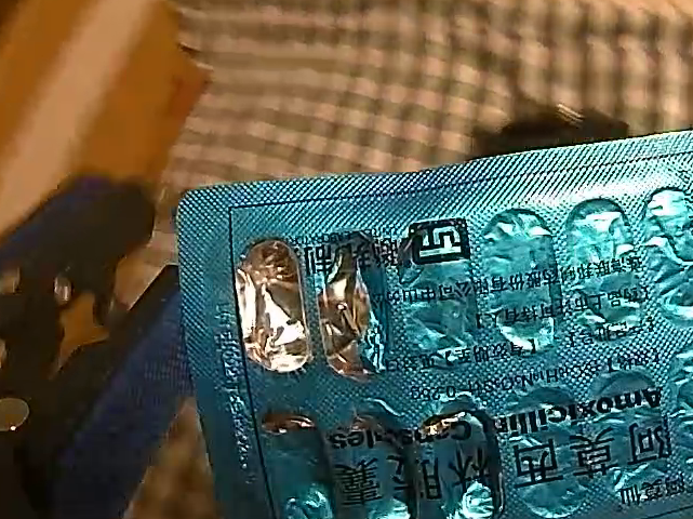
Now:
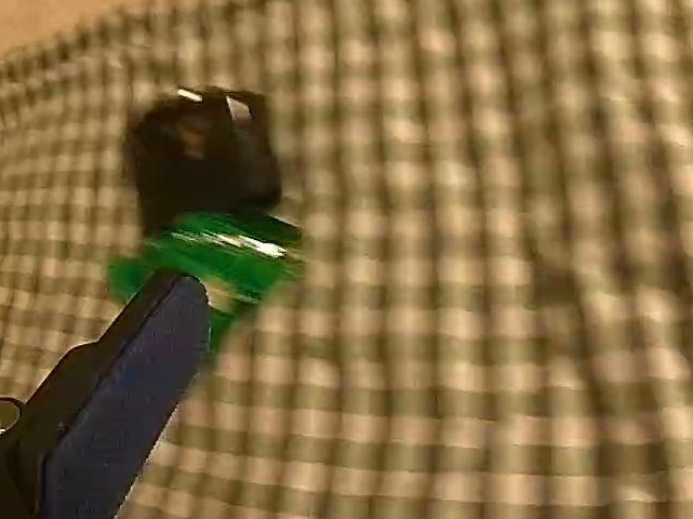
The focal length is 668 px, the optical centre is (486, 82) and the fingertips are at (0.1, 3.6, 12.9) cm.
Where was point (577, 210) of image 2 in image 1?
out of view
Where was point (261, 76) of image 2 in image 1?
[614, 104]
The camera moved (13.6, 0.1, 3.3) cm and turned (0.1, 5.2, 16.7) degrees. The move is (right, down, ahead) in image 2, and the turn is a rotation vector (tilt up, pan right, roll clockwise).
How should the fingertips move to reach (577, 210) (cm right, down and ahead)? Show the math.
Same point in image 1: out of view, so can't triangulate
Estimated depth ≈ 22.3 cm
Right of the camera = (x − centre x) × depth / focal length = (577 − 486) × 22.3 / 668 = 3.0 cm
Down from the camera = (y − centre y) × depth / focal length = (210 − 82) × 22.3 / 668 = 4.3 cm
From the fingertips = (right, down, depth) − fingertips = (3.0, 4.3, 22.3) − (0.1, 3.6, 12.9) = (2.9, 0.7, 9.4) cm
If I closed now, would that point be between the fingertips? no
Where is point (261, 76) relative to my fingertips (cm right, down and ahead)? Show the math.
Same point in image 1: (614, 104)
Lens distortion: small
Without the rotation = (614, 104) rotated by (-0.1, -5.2, -16.7) degrees = (554, 76)
Parallax in x = 554 − 261 = 293 px
Pixels from centre = 554 − 486 = 68 px
Depth = (focal length × move right − pixels from centre × move ahead) / parallax = (668 × 13.6 − 68 × 3.3) / 293 = (9084.8 − 224.4) / 293 = 8860.4 / 293 = 30.2 cm
Right of the camera ≈ -10.6 cm
Down from the camera ≈ -0.3 cm
From the fingertips = (right, down, depth) − fingertips = (-10.6, -0.3, 30.2) − (0.1, 3.6, 12.9) = (-10.7, -3.9, 17.3) cm
If I closed now, would that point be between the fingertips? no
